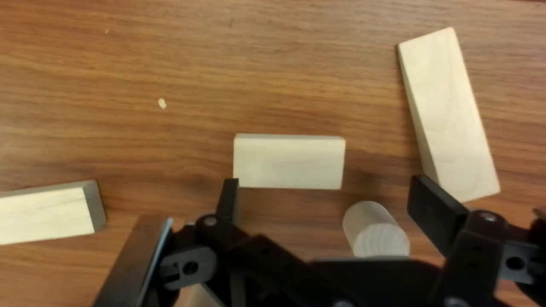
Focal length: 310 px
Does the gap between the lens and pixel <408, 171> exceed 7.9 cm?
Yes

Find the distance between pixel <485, 198> and the camera. [centimetres]
18.8

How far away from the viewer does pixel <202, 91> sit? [centimetres]
17.9

what's the real distance pixel <270, 183> to pixel <202, 91>
[centimetres]
6.5

Camera distance of the rectangle at <289, 162>? [centimetres]
16.3

What's the distance from my viewpoint to pixel <287, 21>? [centimetres]
16.8

How far do you reckon pixel <408, 171> is from the rectangle at <289, 162>? [centimetres]
7.5

